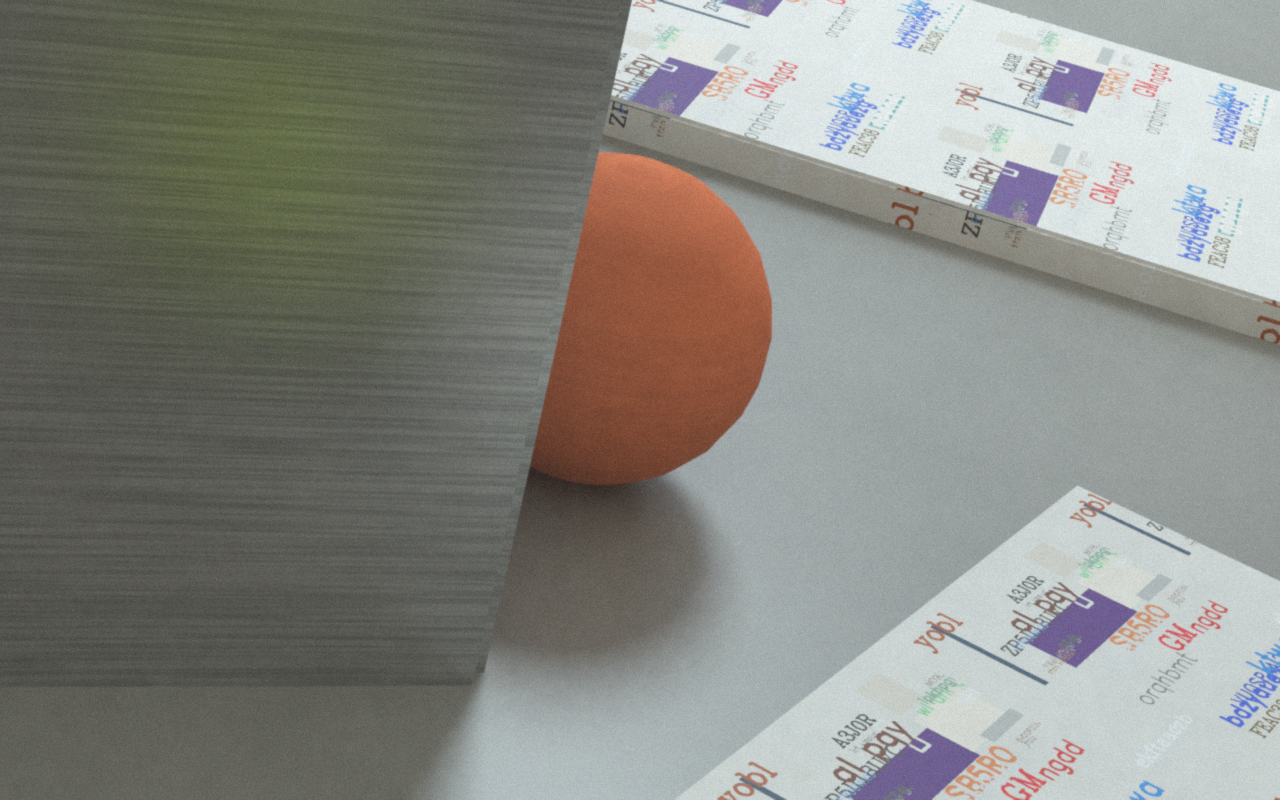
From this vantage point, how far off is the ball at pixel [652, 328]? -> 43.3 cm
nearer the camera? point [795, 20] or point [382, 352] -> point [382, 352]
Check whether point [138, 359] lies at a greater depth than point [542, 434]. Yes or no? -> no
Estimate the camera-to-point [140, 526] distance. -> 37.4 cm
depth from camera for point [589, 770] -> 39.2 cm
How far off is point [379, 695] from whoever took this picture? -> 39.8 cm
